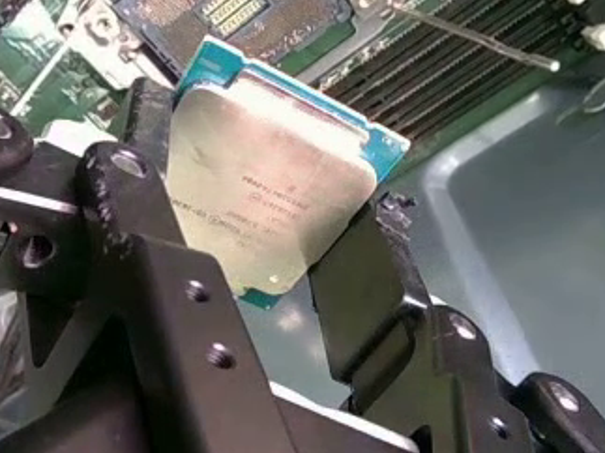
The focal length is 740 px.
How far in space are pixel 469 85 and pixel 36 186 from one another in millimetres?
194

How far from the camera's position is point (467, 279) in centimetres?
23.5

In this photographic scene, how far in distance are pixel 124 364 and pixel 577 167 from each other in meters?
0.195

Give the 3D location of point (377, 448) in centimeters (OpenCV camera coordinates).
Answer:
(0.9, 2.6, 9.0)

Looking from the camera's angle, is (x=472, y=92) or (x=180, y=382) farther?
(x=472, y=92)

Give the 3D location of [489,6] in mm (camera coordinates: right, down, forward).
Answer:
(60, -72, 248)

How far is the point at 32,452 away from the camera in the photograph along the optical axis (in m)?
0.064

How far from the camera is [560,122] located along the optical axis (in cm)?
26.2

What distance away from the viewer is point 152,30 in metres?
0.237

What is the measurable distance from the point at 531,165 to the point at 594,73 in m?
0.039

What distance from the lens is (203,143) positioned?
0.141 m

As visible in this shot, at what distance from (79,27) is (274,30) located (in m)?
0.063

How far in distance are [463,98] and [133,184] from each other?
18.6 centimetres

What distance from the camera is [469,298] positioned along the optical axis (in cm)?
22.9

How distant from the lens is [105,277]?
0.301 ft

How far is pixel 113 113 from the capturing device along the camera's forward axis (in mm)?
255

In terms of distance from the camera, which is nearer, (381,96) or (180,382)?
(180,382)

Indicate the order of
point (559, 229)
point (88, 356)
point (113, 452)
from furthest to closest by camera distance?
point (559, 229) > point (88, 356) > point (113, 452)

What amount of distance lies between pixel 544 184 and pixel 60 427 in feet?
0.686

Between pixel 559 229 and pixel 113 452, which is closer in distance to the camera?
pixel 113 452

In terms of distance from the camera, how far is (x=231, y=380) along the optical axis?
7.5 centimetres

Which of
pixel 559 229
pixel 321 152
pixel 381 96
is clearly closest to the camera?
pixel 321 152

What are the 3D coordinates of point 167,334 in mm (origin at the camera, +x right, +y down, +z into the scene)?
(-14, 11, 77)
